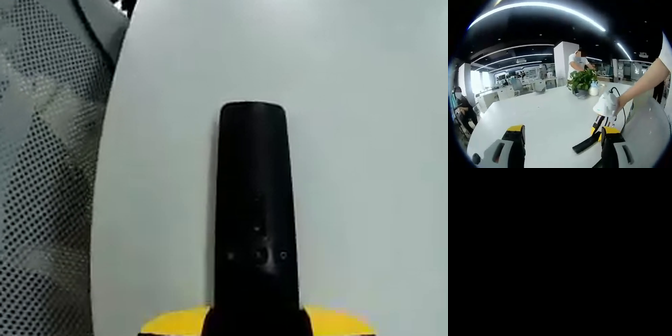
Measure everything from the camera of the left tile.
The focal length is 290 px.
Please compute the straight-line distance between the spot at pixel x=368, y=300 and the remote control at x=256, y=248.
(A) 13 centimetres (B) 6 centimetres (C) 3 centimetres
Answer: (B)
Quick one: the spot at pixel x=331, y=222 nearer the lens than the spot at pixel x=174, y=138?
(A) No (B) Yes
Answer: (B)
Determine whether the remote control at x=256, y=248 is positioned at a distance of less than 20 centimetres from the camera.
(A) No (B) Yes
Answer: (B)
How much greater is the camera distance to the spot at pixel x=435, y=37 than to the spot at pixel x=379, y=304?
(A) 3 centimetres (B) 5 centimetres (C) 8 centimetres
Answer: (C)
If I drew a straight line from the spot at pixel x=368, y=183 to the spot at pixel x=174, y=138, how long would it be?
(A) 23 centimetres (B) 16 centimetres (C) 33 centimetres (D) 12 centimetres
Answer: (D)
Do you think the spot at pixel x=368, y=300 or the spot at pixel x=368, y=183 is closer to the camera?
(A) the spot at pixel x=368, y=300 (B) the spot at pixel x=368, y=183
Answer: (A)
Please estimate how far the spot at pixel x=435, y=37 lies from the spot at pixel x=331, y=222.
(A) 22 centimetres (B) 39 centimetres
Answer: (A)
